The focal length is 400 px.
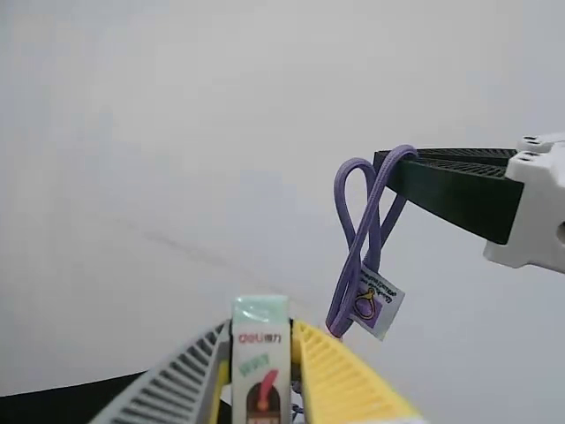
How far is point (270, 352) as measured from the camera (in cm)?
13.9

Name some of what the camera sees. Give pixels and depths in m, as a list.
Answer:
- eraser [260, 352]: 0.138 m

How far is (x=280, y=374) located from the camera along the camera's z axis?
13.7 centimetres

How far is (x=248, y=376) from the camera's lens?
0.14m

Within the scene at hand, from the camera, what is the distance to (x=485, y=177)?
0.16m

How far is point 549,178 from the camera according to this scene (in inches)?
5.82
